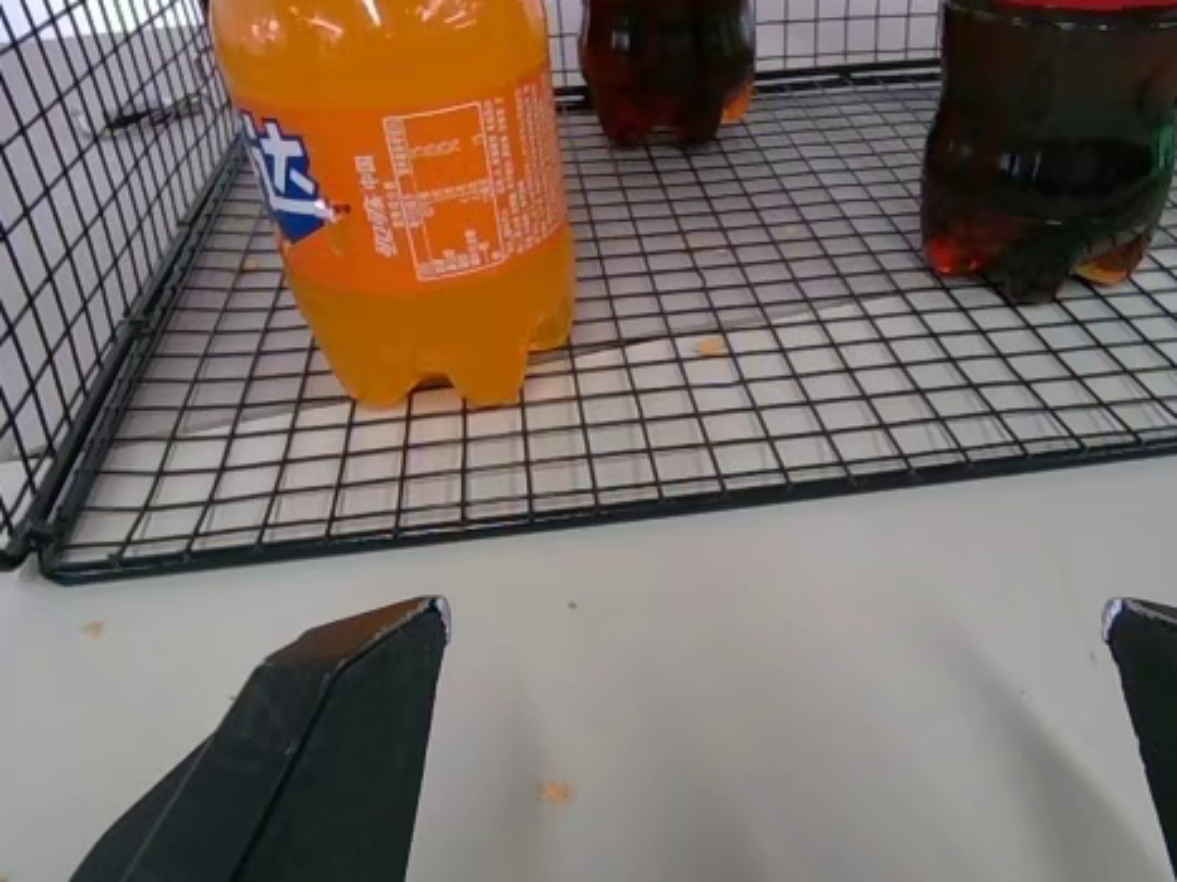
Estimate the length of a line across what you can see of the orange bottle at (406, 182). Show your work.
Real size ≈ 6.2 cm
Endpoints: (268, 199), (561, 165)
Apparent size = √((561 − 268)² + (199 − 165)²) = 295 px
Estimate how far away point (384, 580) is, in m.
0.196
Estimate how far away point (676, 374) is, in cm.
24.7
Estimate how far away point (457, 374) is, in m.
0.231
